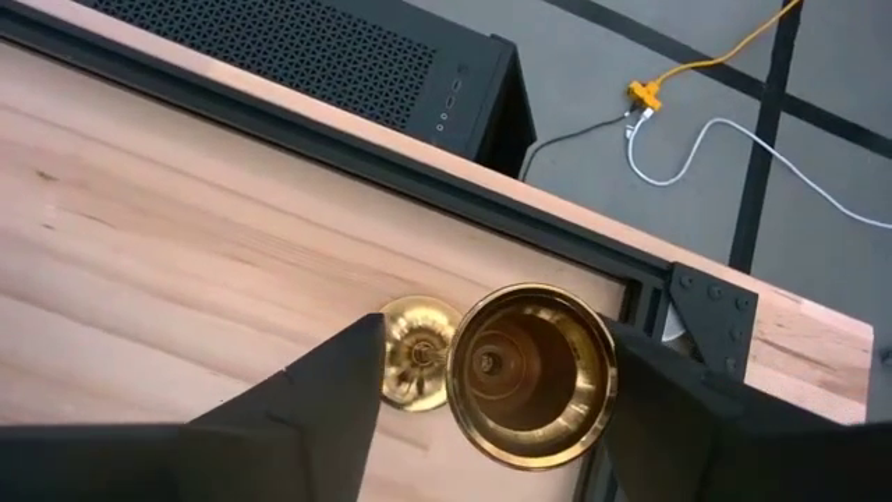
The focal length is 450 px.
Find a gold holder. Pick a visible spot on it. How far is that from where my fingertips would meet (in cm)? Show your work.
Where the fingertips would meet: at (486, 331), depth ~ 10.9 cm
Gold holder: at (516, 361), depth ~ 10.3 cm
Forward = object depth - fingertip depth = 10.3 - 10.9 = -0.6 cm
Right of the fingertips ~ 0.6 cm
Down from the fingertips ~ 0.6 cm
Distance = sqrt(forward**2 + right**2 + down**2) = sqrt((-0.6)**2 + 0.6**2 + 0.6**2) = 1.0 cm
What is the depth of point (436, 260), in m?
0.282
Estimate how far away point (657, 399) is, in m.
0.075
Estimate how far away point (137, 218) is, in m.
0.259
